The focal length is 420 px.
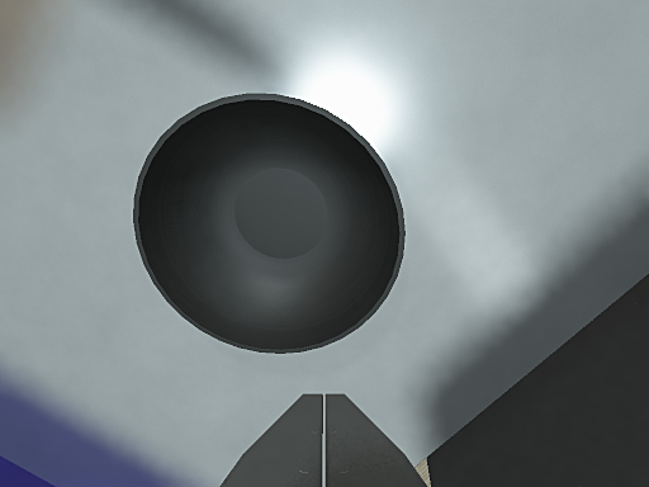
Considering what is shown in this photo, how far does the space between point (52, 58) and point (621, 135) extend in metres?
0.338

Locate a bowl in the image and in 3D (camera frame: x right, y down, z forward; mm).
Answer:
[269,223], at (-36, -13, 276)

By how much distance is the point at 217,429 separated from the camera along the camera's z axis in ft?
1.146

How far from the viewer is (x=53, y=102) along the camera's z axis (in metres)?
0.264

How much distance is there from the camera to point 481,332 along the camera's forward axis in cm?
29.6

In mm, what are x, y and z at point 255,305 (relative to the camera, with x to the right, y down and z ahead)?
(-46, 41, 279)

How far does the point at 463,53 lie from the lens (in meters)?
0.235

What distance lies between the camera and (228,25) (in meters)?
0.240

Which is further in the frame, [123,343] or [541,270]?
[123,343]

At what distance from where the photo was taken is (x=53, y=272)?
0.308 meters

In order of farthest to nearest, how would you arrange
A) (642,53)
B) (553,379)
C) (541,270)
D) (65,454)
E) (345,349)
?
(553,379) → (65,454) → (345,349) → (541,270) → (642,53)

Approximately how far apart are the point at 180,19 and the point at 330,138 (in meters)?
0.110

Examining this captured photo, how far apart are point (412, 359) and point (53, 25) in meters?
0.314

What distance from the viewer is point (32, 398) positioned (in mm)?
355

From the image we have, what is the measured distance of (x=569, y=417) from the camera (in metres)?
0.606

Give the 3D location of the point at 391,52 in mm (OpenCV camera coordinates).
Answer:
(37, -107, 237)

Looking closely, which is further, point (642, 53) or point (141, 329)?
point (141, 329)

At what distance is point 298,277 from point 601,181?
0.640ft
